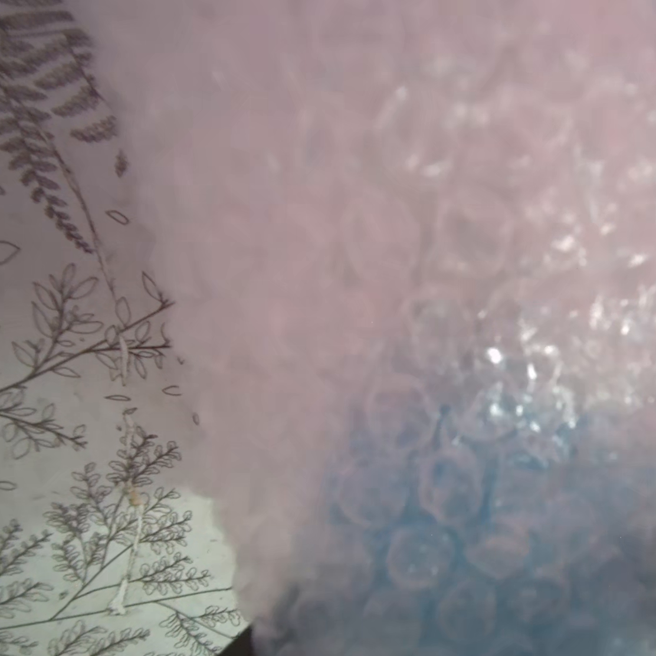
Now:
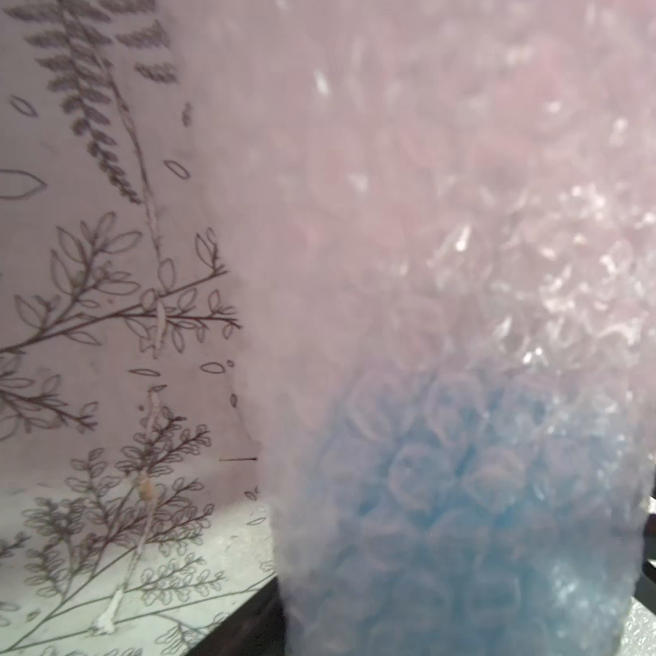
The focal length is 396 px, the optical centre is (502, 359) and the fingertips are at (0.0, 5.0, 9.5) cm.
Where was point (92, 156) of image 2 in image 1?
[50, 218]
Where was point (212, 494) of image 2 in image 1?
[188, 502]
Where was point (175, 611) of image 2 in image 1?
[172, 601]
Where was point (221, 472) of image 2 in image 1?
[193, 482]
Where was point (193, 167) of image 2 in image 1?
[131, 213]
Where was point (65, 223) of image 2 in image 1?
[38, 278]
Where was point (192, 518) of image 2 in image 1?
[175, 523]
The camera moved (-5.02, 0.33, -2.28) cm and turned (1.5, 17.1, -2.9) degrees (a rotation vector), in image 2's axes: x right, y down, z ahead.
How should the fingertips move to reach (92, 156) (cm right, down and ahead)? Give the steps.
Match in image 1: (50, 218)
Lens distortion: small
Corrected for the turn = (50, 218) rotated by (-1.5, -17.1, 2.9) degrees = (-354, 110)
Disparity in x = -354 - 92 = -446 px
Pixels from centre = -354 - 502 = -856 px
Depth = (focal length · move right - pixels from centre · move ahead) / disparity = (396 · (-5.02) - (-856) · (-2.28)) / (-446) = (-1987.92 - 1951.68) / (-446) = -3939.6 / (-446) = 8.8 cm
Right of the camera ≈ -9.1 cm
Down from the camera ≈ -4.3 cm
From the fingertips = (right, down, depth) - fingertips = (-9.1, -4.3, 8.8) - (0.0, 5.0, 9.5) = (-9.1, -9.3, -0.7) cm
Between the fingers? no
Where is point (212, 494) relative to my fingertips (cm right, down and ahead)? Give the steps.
Match in image 1: (188, 502)
Lens distortion: small
Corrected for the turn = (188, 502) rotated by (-1.5, -17.1, 2.9) degrees = (-93, 546)
Disparity in x = -93 - 212 = -305 px
Pixels from centre = -93 - 502 = -595 px
Depth = (focal length · move right - pixels from centre · move ahead) / disparity = (396 · (-5.02) - (-595) · (-2.28)) / (-305) = (-1987.92 - 1356.6) / (-305) = -3344.52 / (-305) = 11.0 cm
Right of the camera ≈ -8.1 cm
Down from the camera ≈ 3.5 cm
From the fingertips = (right, down, depth) - fingertips = (-8.1, 3.5, 11.0) - (0.0, 5.0, 9.5) = (-8.1, -1.5, 1.5) cm
Between the fingers? no
